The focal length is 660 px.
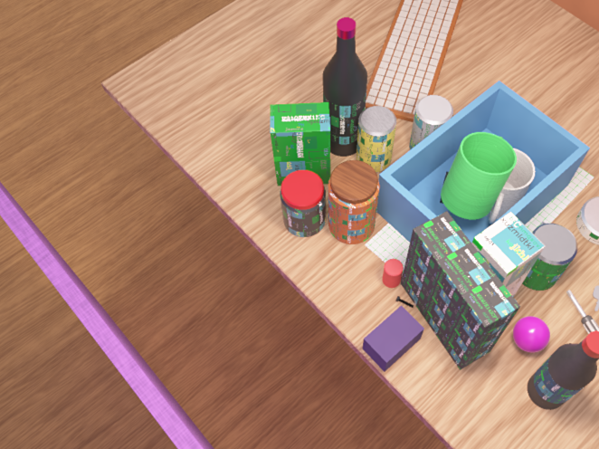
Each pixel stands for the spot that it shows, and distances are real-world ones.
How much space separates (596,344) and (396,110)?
621mm

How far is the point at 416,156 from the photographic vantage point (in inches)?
43.35

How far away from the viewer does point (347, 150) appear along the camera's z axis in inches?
48.36

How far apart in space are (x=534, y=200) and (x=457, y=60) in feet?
1.39

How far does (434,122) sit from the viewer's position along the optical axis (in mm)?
1125

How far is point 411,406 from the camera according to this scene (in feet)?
3.35

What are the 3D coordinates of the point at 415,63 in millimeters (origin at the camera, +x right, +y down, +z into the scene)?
(237, -328, 1327)

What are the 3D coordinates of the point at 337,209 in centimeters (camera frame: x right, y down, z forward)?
(6.1, -2.4, 106.2)

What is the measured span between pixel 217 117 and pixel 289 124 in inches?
10.61

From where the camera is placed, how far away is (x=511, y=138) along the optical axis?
3.985 feet

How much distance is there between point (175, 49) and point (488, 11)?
683mm

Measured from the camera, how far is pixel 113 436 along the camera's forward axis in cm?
180.9

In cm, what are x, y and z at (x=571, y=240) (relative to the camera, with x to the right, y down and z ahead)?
(42.8, 2.5, 101.7)

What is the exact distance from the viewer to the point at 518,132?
119.0cm

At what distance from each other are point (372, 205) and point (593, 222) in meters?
0.40

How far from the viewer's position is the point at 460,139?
1198 millimetres

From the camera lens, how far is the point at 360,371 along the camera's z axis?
186.3cm
